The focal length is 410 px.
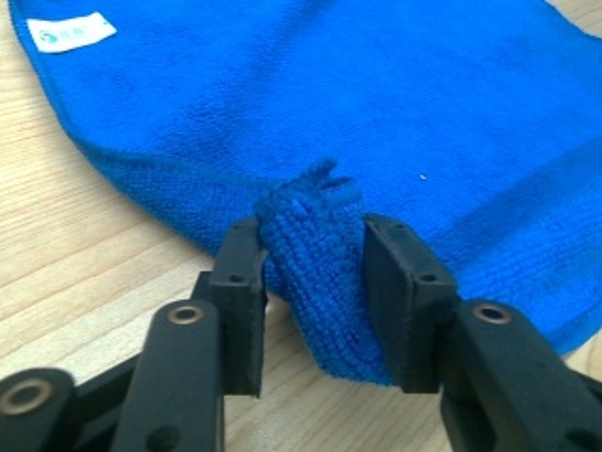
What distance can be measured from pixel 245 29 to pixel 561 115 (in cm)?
16.1

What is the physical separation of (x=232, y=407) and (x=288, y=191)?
63mm

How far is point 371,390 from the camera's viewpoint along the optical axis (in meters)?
0.12

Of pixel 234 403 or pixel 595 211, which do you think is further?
pixel 595 211

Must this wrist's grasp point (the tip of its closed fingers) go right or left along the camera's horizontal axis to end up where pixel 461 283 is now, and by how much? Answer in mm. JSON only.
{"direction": "right", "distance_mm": 45}

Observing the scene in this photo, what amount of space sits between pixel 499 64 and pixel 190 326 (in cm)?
22.5

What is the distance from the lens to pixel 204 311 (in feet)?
0.23

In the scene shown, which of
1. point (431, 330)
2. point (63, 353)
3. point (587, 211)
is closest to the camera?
point (431, 330)

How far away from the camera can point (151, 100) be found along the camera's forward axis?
6.48 inches

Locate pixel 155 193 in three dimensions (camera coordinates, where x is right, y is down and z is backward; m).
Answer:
(-0.045, -0.010, -0.122)

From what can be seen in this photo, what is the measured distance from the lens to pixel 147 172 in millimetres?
124

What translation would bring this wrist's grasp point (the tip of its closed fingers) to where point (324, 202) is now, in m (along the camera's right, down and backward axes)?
(0.005, -0.014, -0.003)

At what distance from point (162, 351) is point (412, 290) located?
45 millimetres

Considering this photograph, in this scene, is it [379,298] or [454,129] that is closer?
[379,298]

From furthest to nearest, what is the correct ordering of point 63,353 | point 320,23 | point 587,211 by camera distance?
1. point 320,23
2. point 587,211
3. point 63,353

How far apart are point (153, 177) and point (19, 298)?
0.179ft

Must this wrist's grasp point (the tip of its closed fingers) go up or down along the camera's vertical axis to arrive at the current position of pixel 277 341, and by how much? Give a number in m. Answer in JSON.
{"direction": "down", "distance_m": 0.028}

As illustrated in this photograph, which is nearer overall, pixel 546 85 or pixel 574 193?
pixel 574 193

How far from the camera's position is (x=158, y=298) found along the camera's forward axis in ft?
0.41

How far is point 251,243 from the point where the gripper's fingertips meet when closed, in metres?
0.03

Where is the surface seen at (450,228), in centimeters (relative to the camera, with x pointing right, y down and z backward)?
(5.4, 0.1, -15.4)

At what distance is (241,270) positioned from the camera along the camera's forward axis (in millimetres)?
79

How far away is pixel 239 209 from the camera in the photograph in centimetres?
12.3

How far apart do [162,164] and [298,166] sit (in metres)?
0.06

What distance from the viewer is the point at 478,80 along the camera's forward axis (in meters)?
0.21

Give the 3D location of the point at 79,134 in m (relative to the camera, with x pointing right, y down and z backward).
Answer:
(-0.083, -0.034, -0.147)

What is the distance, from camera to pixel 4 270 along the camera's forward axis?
0.399 ft
